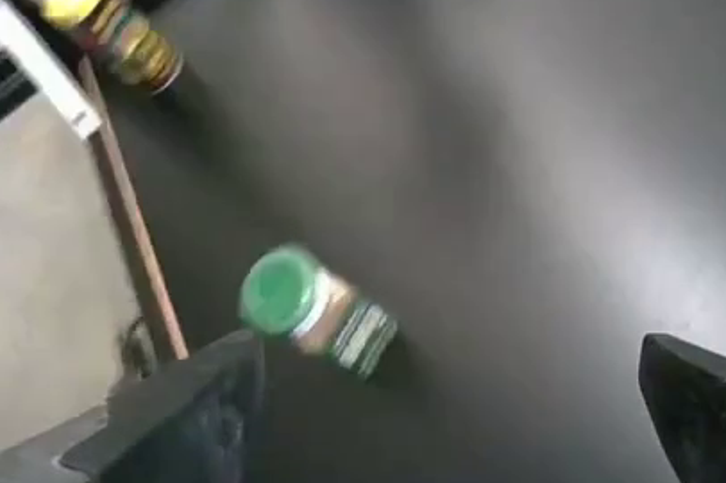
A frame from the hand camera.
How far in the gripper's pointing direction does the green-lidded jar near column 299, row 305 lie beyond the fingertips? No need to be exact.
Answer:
around 6 in
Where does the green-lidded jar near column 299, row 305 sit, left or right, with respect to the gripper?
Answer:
left
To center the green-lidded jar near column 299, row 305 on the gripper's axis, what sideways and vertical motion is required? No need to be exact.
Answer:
left 2 in; down 3 in
